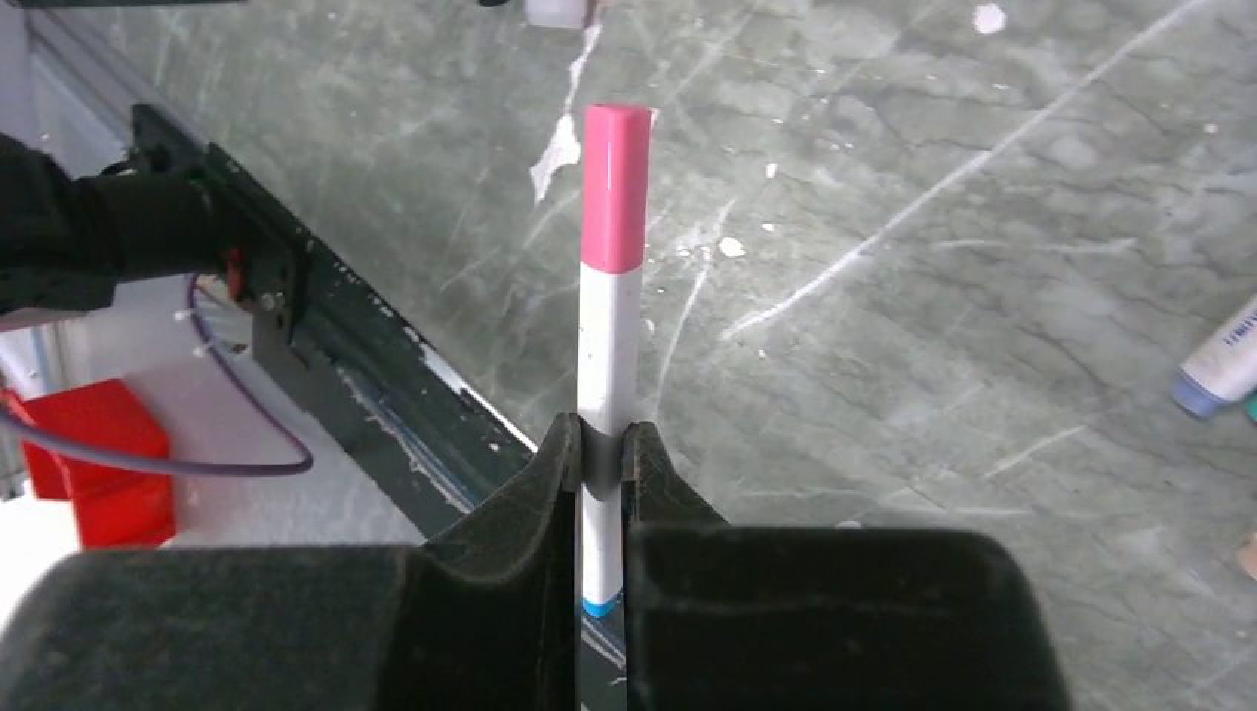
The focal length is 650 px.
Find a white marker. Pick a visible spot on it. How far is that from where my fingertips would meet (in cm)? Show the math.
Where the fingertips would meet: pixel (615, 433), depth: about 14.9 cm
White marker: pixel (617, 125), depth: about 11.3 cm
Forward = object depth - fingertip depth = 11.3 - 14.9 = -3.6 cm
Right of the fingertips: about 0.2 cm
Down from the fingertips: about -5.9 cm
Total distance = sqrt(forward^2 + right^2 + down^2) = sqrt((-3.6)^2 + 0.2^2 + (-5.9)^2) = 6.9 cm
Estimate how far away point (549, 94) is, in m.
0.24
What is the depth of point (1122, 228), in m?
0.16
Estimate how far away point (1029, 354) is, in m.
0.18
